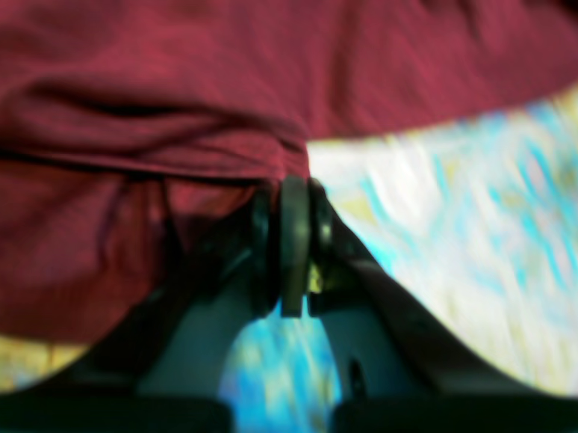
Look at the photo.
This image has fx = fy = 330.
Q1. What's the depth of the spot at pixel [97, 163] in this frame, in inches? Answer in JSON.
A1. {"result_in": 4.4}

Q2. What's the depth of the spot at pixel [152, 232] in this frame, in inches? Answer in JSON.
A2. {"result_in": 4.6}

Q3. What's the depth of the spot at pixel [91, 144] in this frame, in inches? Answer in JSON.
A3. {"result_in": 4.3}

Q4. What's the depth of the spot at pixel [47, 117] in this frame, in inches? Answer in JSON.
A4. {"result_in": 4.2}

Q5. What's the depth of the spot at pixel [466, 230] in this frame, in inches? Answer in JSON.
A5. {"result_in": 5.5}

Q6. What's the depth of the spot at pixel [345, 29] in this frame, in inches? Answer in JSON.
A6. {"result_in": 5.0}

